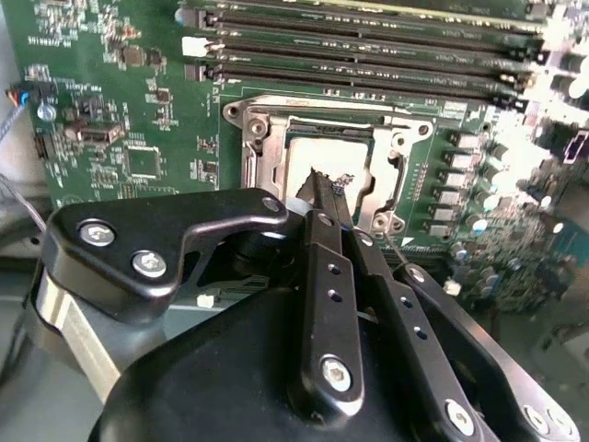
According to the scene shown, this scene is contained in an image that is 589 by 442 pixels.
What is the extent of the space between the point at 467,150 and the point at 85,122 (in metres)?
0.188

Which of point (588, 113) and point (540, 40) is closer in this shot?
point (540, 40)

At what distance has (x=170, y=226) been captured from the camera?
0.083 metres

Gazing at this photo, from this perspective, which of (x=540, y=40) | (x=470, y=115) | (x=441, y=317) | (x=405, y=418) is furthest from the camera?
(x=470, y=115)

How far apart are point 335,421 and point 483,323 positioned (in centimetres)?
21.6

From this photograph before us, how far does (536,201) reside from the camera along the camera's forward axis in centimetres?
20.5

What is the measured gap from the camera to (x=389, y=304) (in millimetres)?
91

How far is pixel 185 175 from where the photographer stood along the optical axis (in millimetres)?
190

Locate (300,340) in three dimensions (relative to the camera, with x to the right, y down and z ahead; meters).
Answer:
(0.001, 0.023, 0.069)

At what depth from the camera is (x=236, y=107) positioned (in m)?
0.172

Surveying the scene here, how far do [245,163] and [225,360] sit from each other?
129 millimetres

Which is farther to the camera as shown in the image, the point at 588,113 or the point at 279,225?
the point at 588,113

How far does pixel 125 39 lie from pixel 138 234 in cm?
12.2

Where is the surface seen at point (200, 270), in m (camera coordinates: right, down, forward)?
(-0.025, 0.014, 0.099)

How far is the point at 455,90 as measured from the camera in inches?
6.65

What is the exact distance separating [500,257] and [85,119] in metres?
0.242

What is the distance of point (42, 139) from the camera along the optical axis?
0.172 meters

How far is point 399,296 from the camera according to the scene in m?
0.095

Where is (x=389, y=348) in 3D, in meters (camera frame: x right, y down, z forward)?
(0.022, 0.030, 0.083)

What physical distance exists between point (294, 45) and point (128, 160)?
3.94 inches

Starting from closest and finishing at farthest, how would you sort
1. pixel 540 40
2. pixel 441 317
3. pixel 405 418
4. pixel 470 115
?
1. pixel 405 418
2. pixel 441 317
3. pixel 540 40
4. pixel 470 115

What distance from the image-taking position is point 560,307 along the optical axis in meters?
0.220

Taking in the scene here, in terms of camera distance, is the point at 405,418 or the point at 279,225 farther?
the point at 279,225
